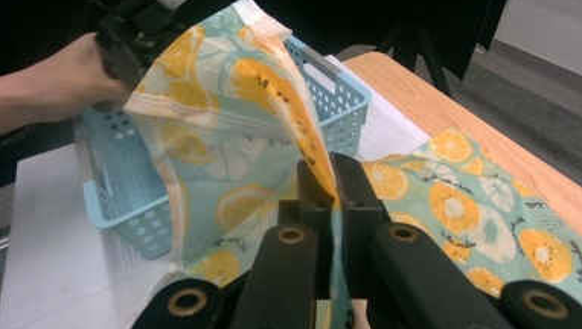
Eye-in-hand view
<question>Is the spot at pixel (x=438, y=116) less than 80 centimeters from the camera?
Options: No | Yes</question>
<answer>Yes</answer>
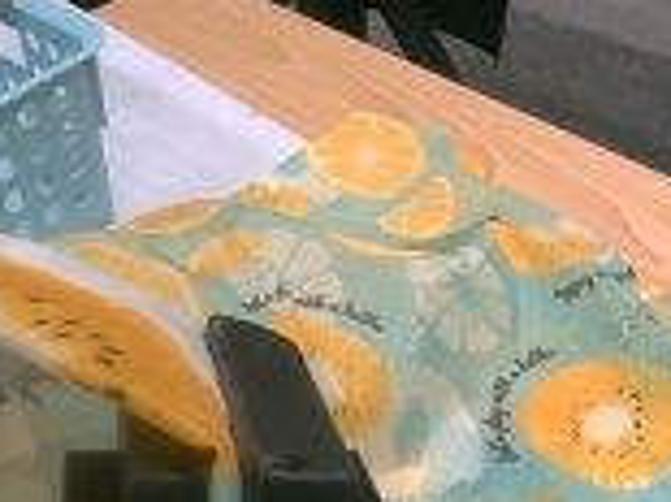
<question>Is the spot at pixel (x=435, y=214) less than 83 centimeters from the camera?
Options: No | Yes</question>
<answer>Yes</answer>
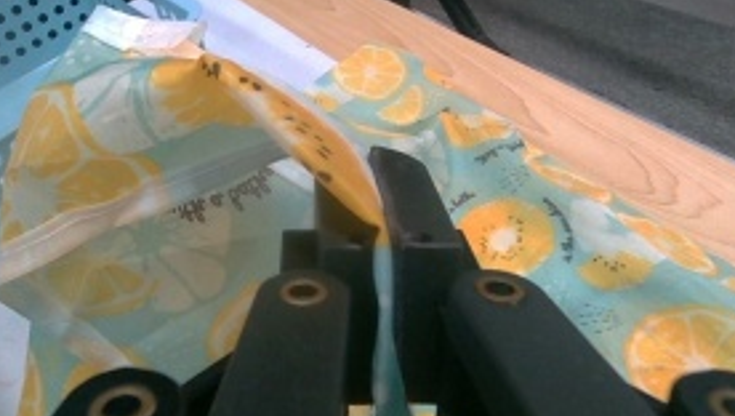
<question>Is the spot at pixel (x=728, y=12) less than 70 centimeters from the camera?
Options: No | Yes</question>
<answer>No</answer>
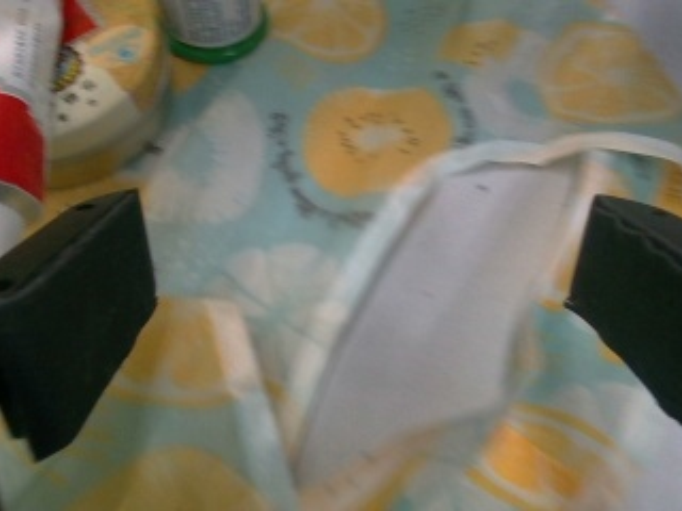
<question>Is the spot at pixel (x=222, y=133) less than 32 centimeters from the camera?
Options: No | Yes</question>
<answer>Yes</answer>
